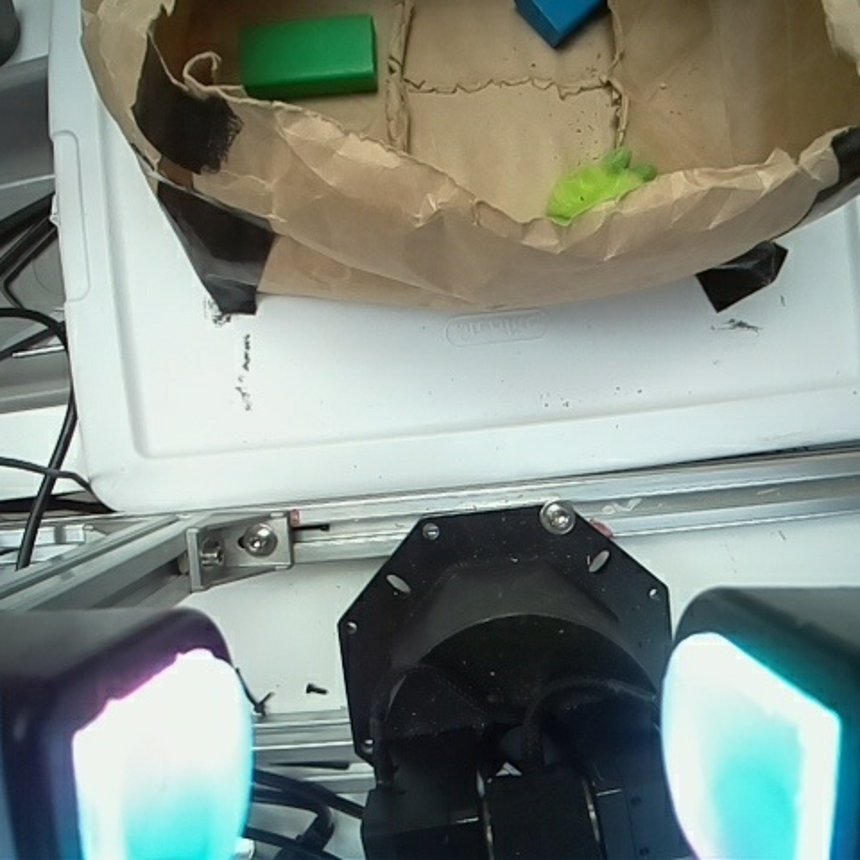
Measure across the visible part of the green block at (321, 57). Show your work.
Actual size ≈ 5.9 cm
Endpoints: (241, 66), (374, 52)
Size in the image = √((374 − 241)² + (66 − 52)²) = 134 px
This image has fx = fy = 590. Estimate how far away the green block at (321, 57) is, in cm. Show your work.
Distance from the camera = focal length × actual size ÷ size in the image = 590 × 5.9 ÷ 134 = 26.0 cm
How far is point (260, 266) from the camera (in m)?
0.226
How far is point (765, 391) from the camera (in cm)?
27.4
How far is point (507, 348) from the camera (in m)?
0.276
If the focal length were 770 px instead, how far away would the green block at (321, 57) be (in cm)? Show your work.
Distance from the camera = focal length × actual size ÷ size in the image = 770 × 5.9 ÷ 134 = 33.9 cm
